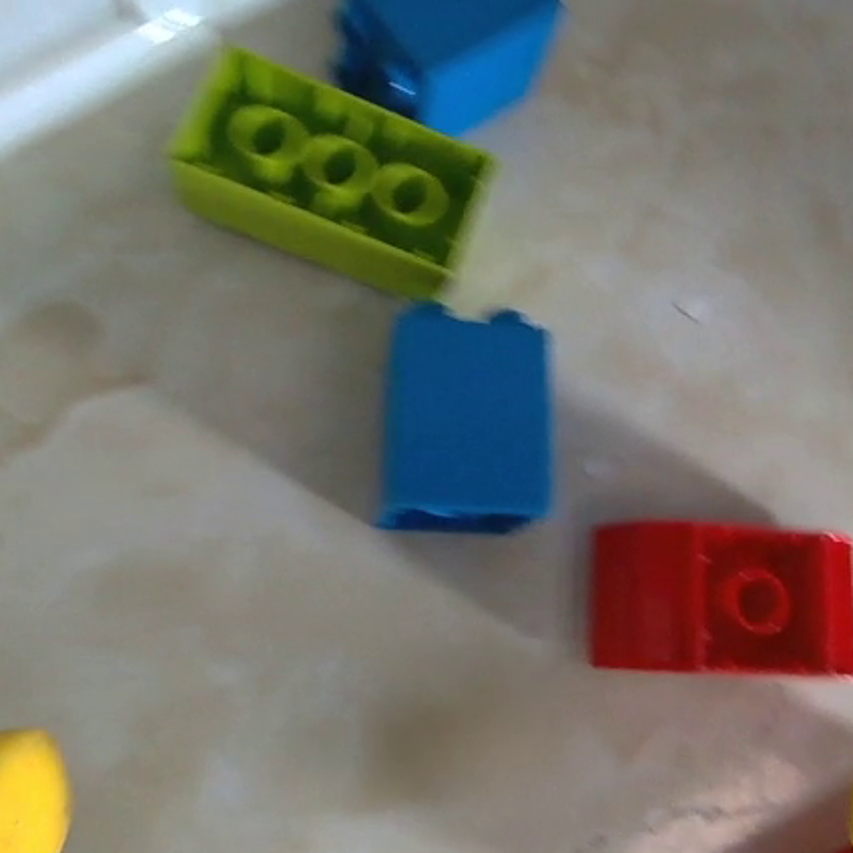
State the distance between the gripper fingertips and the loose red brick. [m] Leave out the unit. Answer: 0.094
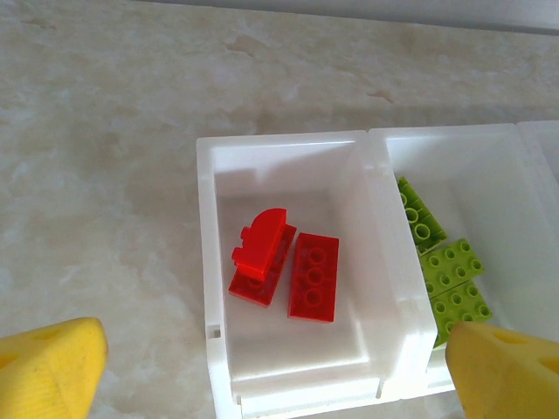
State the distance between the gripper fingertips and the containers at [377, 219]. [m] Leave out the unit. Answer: 0.146
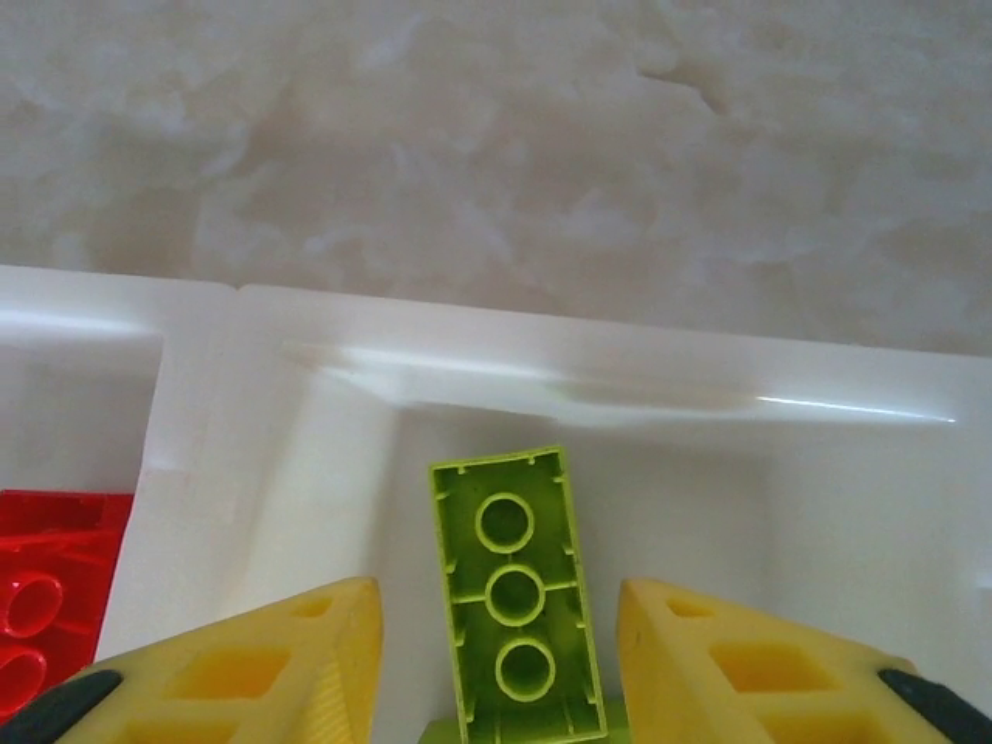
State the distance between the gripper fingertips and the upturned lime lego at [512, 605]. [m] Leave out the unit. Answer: 0.049
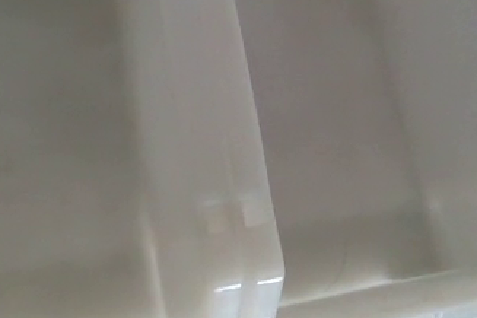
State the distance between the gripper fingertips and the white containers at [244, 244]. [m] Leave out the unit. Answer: 0.055
